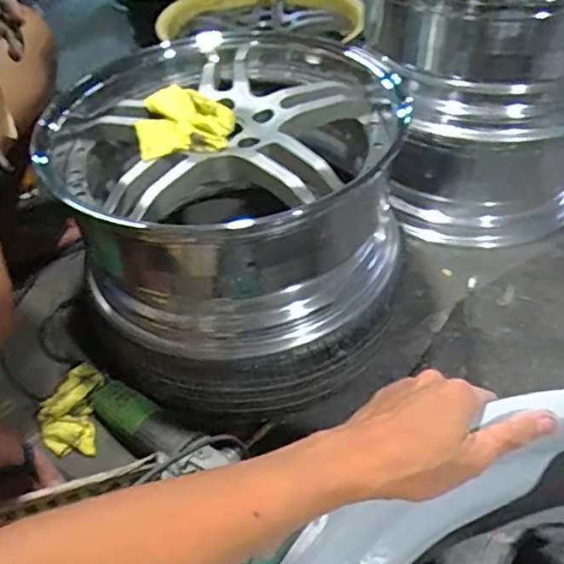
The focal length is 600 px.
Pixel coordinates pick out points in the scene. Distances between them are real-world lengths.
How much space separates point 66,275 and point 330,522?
1032 millimetres

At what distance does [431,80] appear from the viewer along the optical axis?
1053 millimetres

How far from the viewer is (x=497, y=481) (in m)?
0.43

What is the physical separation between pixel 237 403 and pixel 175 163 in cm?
34.8

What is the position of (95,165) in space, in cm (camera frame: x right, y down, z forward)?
(-29.0, -18.2, 92.3)

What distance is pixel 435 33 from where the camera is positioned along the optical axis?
0.99m

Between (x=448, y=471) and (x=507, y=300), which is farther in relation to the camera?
(x=507, y=300)

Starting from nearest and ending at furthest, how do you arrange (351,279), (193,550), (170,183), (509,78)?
(193,550) < (170,183) < (351,279) < (509,78)

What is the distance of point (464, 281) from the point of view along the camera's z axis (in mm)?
1079

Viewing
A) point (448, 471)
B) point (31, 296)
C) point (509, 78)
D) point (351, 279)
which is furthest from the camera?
point (31, 296)

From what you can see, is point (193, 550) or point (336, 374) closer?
point (193, 550)

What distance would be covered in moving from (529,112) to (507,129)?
0.146 ft

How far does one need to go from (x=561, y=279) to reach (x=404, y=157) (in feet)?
1.17

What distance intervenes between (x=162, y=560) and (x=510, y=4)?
3.102 feet

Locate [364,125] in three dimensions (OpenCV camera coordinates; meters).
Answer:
(0.116, -0.220, 0.839)

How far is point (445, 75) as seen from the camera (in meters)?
1.04

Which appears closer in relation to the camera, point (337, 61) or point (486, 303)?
point (337, 61)

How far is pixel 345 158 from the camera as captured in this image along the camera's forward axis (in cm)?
96.1

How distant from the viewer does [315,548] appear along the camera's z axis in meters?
0.38

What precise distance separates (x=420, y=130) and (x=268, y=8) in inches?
26.07

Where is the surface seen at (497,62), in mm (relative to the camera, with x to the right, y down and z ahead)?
(362, -369, 1001)

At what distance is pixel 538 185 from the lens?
113.4 centimetres

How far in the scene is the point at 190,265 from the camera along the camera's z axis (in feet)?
2.59
